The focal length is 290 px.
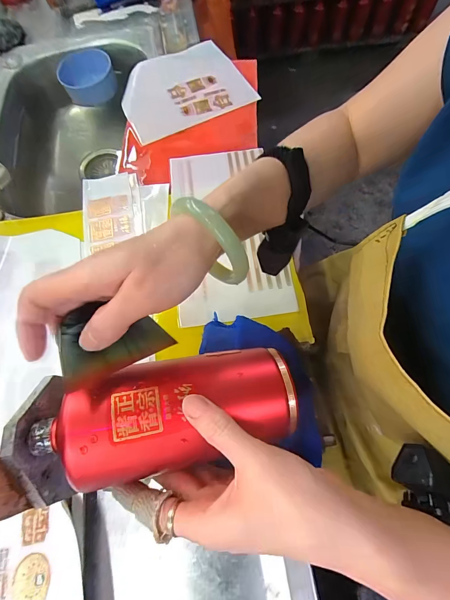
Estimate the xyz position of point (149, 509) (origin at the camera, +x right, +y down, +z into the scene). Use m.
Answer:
(-0.050, 0.141, 0.197)

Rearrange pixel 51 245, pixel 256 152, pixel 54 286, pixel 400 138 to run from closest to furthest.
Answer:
pixel 54 286 → pixel 400 138 → pixel 51 245 → pixel 256 152

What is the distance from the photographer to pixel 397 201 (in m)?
0.26

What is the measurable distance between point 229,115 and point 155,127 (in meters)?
0.21

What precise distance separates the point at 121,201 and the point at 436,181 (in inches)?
14.92

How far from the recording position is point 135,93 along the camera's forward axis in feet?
1.89

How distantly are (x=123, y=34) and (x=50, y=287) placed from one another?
0.71 metres

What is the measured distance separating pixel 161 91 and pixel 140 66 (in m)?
0.05

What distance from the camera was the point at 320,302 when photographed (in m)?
0.47

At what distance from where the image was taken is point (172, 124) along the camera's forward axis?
2.027 feet

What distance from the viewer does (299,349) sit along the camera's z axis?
0.30 m

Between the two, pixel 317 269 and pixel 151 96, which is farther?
pixel 151 96

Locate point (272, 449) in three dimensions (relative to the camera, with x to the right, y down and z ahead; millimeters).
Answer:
(29, 92, 181)

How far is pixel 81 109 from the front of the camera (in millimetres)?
635

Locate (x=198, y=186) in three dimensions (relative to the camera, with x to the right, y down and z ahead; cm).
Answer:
(-4.4, -18.7, 48.6)

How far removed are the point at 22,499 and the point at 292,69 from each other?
7.094ft

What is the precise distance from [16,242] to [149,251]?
34.6 cm

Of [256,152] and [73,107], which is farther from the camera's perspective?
[73,107]

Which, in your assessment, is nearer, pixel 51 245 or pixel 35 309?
pixel 35 309

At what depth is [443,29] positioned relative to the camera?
0.681ft

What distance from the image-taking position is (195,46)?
56.4 centimetres

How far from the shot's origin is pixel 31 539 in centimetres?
29.0

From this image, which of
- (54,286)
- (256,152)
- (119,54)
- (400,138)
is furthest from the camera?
(119,54)
